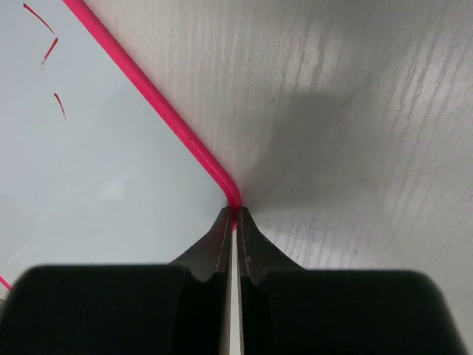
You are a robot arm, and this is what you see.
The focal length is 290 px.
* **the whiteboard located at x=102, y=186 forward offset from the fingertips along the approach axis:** 3.0 centimetres
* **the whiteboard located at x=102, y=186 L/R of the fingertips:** left
